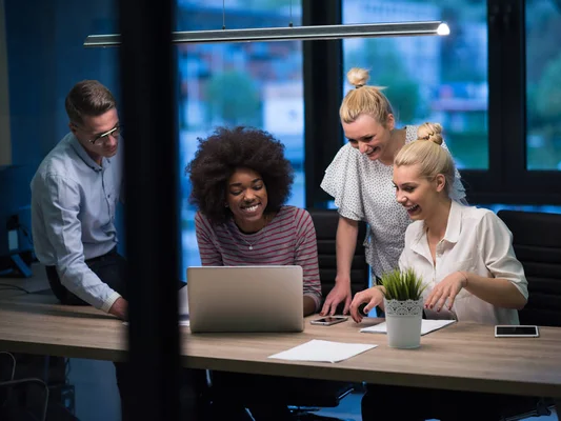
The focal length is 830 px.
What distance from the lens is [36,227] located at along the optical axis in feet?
8.69

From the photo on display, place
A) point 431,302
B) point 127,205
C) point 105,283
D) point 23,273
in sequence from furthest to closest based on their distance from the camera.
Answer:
point 23,273 > point 105,283 > point 431,302 > point 127,205

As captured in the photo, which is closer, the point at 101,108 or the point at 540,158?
the point at 101,108

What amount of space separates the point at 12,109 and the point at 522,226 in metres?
2.53

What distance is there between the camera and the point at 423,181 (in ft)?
7.54

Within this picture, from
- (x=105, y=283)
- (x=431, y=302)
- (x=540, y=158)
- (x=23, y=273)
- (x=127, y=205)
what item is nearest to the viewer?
(x=127, y=205)

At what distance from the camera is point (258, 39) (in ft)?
9.13

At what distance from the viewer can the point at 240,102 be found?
4392mm

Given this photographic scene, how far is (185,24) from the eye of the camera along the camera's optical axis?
4.45 metres

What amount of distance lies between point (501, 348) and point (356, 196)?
1.01m

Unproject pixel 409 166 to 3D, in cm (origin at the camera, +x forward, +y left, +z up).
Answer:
(231, -36, 12)

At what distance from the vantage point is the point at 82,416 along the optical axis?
11.7ft

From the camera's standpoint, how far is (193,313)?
7.37ft

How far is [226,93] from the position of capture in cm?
442

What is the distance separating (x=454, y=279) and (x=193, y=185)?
938 millimetres

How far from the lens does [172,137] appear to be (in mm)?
269

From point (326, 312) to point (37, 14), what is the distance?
252 cm

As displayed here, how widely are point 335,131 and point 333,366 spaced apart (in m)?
2.39

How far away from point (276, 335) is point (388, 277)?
40 cm

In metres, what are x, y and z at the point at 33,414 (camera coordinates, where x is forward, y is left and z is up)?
(3.24, 0.96, -0.79)

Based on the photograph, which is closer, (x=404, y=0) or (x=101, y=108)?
(x=101, y=108)

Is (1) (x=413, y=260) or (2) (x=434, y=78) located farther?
(2) (x=434, y=78)

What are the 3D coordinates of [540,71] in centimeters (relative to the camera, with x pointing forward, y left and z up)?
(380, -119, 64)
